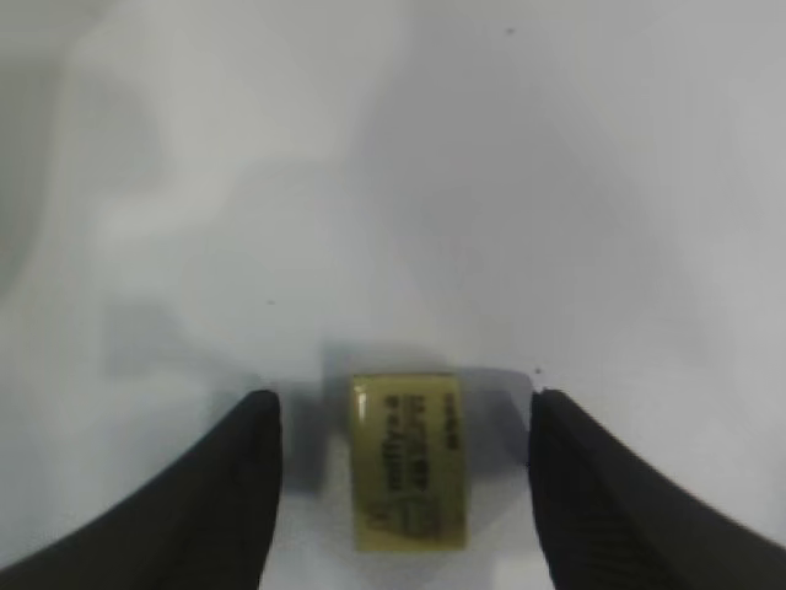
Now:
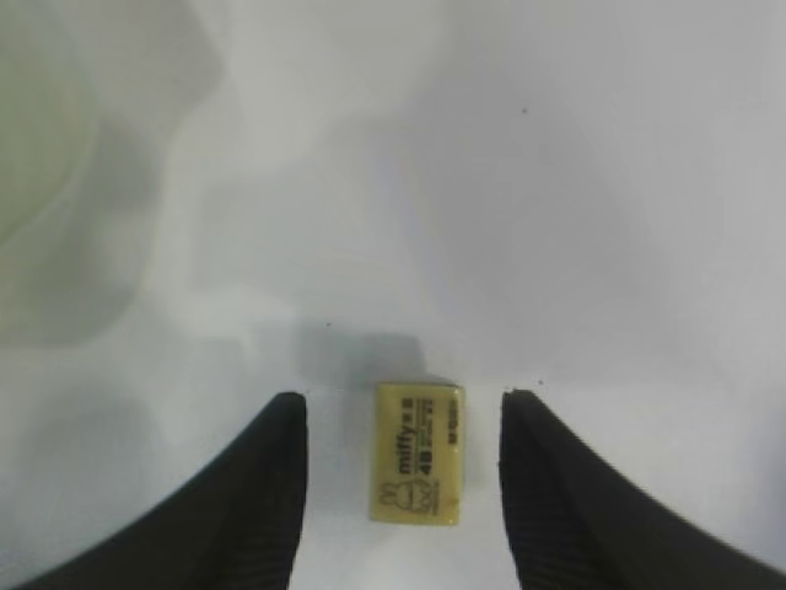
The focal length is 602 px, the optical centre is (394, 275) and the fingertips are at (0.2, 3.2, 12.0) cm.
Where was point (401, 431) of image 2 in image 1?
[387, 437]
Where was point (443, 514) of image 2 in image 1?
[448, 536]
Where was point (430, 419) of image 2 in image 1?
[422, 420]
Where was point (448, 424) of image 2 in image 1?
[445, 425]
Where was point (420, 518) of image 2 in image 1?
[420, 543]
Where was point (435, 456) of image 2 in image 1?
[432, 466]
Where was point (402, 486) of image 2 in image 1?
[394, 505]
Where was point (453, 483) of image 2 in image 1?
[458, 498]
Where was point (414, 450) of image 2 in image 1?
[405, 460]
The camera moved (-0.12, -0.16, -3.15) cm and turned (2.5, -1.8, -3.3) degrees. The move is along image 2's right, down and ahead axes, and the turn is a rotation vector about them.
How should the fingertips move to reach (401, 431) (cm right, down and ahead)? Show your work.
Match in image 1: (387, 437)
Lens distortion: small
Without the rotation = (387, 437) rotated by (-2.5, 1.8, 3.3) degrees = (396, 465)
Shift in y = 465 - 431 = 34 px
Pixels from centre = 465 - 275 = 190 px
Depth = (focal length * move down - pixels from centre * move ahead) / shift = (602 * (-0.16) - 190 * (-3.15)) / 34 = (-96.32 - (-598.5)) / 34 = 502.18 / 34 = 14.8 cm
Right of the camera = (x - centre x) * depth / focal length = (401 - 394) * 14.8 / 602 = 0.2 cm
Down from the camera = (y - centre y) * depth / focal length = (431 - 275) * 14.8 / 602 = 3.8 cm
Offset = (right, down, depth) - fingertips = (0.2, 3.8, 14.8) - (0.2, 3.2, 12.0) = (0.0, 0.6, 2.8) cm
Between the fingers? no
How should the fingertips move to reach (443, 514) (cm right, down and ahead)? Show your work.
Match in image 1: (448, 536)
Lens distortion: small
Without the rotation = (448, 536) rotated by (-2.5, 1.8, 3.3) degrees = (452, 572)
Shift in y = 572 - 514 = 58 px
Pixels from centre = 572 - 275 = 297 px
Depth = (focal length * move down - pixels from centre * move ahead) / shift = (602 * (-0.16) - 297 * (-3.15)) / 58 = (-96.32 - (-935.55)) / 58 = 839.23 / 58 = 14.5 cm
Right of the camera = (x - centre x) * depth / focal length = (443 - 394) * 14.5 / 602 = 1.2 cm
Down from the camera = (y - centre y) * depth / focal length = (514 - 275) * 14.5 / 602 = 5.8 cm
Offset = (right, down, depth) - fingertips = (1.2, 5.8, 14.5) - (0.2, 3.2, 12.0) = (1.0, 2.6, 2.5) cm
Between the fingers? no
